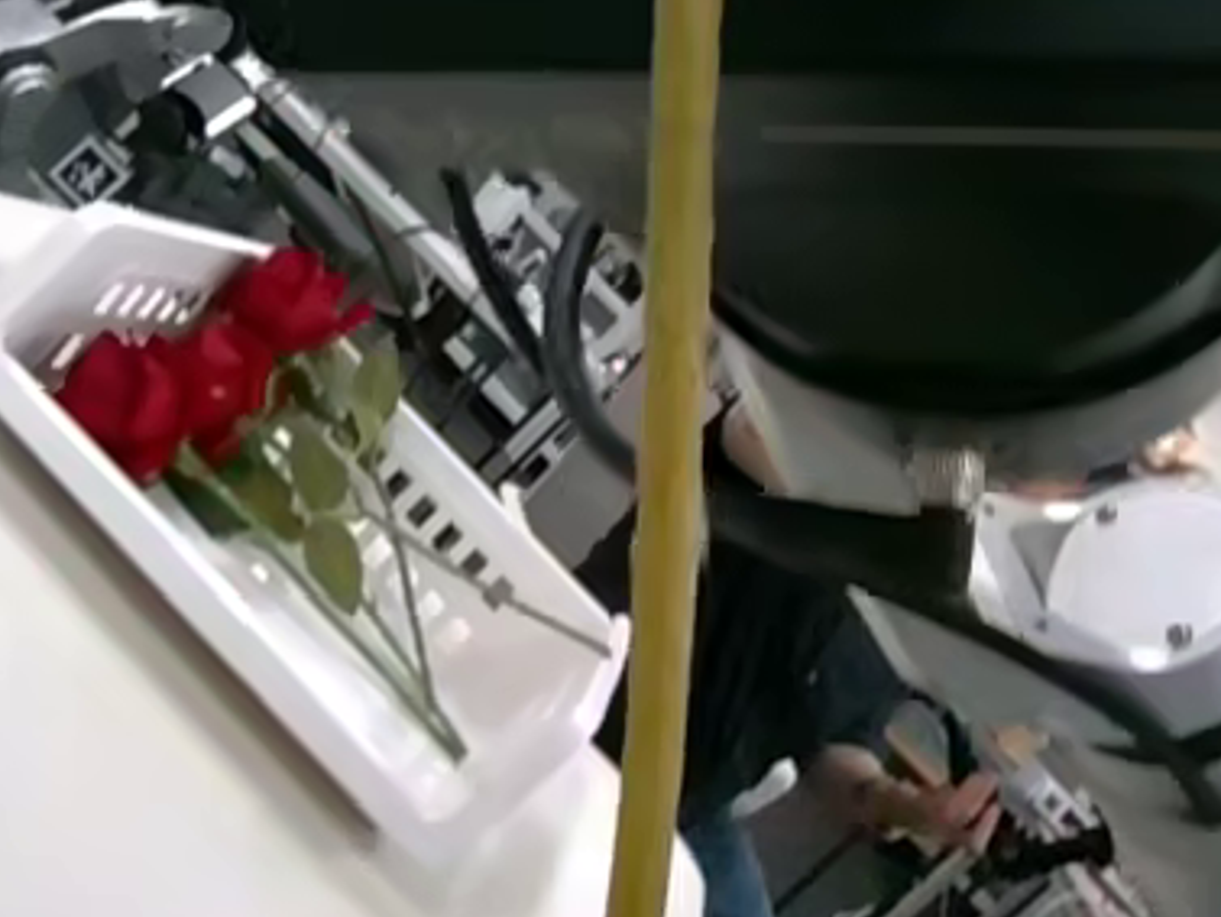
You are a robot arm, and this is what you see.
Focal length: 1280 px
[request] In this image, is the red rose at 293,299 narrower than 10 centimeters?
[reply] yep
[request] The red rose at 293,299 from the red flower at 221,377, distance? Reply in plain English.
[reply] 9.7 centimeters
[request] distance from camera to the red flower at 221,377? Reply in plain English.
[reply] It's roughly 70.6 centimeters from the lens.
